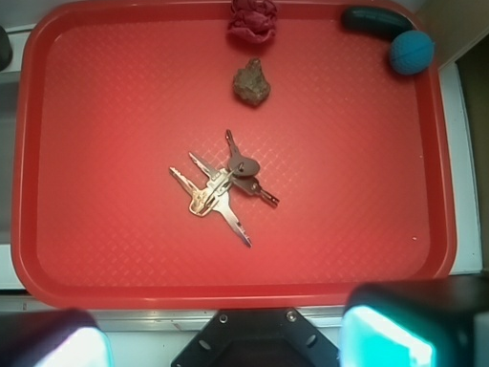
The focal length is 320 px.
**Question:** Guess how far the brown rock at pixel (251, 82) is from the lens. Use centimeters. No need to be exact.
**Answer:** 28 cm

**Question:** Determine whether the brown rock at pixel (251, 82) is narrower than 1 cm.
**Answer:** No

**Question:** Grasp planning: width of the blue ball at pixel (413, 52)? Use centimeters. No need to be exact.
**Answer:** 4 cm

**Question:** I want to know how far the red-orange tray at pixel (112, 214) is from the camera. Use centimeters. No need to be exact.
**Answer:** 30 cm

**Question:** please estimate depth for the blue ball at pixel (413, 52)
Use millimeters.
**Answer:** 280 mm

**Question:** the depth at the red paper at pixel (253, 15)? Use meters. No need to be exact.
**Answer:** 0.28 m

